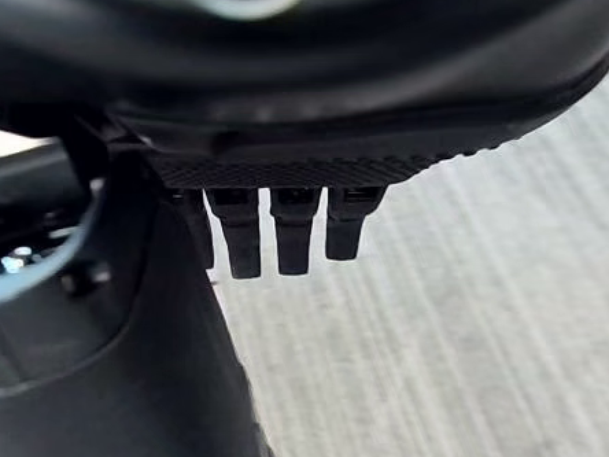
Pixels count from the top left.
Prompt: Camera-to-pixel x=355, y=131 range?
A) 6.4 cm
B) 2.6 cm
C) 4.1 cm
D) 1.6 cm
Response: A

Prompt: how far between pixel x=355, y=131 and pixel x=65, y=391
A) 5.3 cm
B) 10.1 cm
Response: A

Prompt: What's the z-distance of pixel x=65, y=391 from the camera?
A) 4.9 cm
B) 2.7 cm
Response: A

